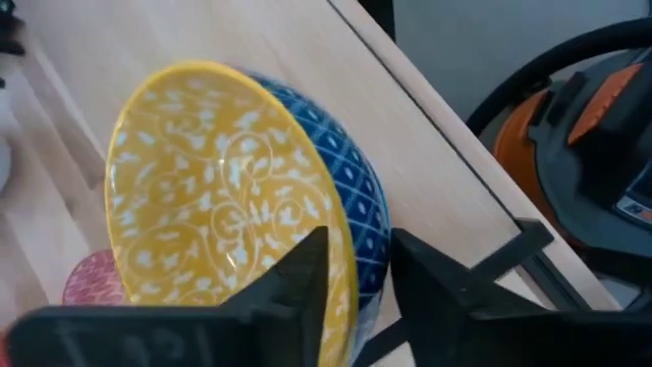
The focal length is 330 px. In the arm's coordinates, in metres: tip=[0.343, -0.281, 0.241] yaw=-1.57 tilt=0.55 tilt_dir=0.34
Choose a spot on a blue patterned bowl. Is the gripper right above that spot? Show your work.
Blue patterned bowl: pixel (363, 194)
Going straight down, the gripper lands at: (362, 241)
Offset right in the image ~ 0.001 m
Offset up in the image ~ 0.015 m
Image right, in the arm's axes = (cos(yaw), sin(yaw)) = (cos(-1.57), sin(-1.57)) = (0.001, -1.000)
Image up, in the arm's axes = (-sin(yaw), cos(yaw)) = (1.000, 0.001)
Move = offset right * image right + offset up * image up = 0.001 * (0.001, -1.000) + 0.015 * (1.000, 0.001) = (0.015, -0.001) m
Target = tip + move = (0.343, -0.281) + (0.015, -0.001) = (0.358, -0.282) m
Length of the move = sqrt(0.015**2 + (-0.001)**2) = 0.015 m
Lined up (within 0.02 m)? 0.015 < 0.02, so yes
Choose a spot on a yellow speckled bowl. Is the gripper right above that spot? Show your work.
Yellow speckled bowl: pixel (220, 194)
Going straight down, the gripper lands at: (362, 241)
Offset right in the image ~ -0.078 m
Offset up in the image ~ 0.023 m
Image right, in the arm's axes = (cos(yaw), sin(yaw)) = (cos(-1.57), sin(-1.57)) = (0.001, -1.000)
Image up, in the arm's axes = (-sin(yaw), cos(yaw)) = (1.000, 0.001)
Move = offset right * image right + offset up * image up = -0.078 * (0.001, -1.000) + 0.023 * (1.000, 0.001) = (0.023, 0.078) m
Target = tip + move = (0.343, -0.281) + (0.023, 0.078) = (0.366, -0.203) m
Length of the move = sqrt(0.023**2 + 0.078**2) = 0.081 m
Lined up (within 0.02 m)? 0.081 >= 0.02, so no
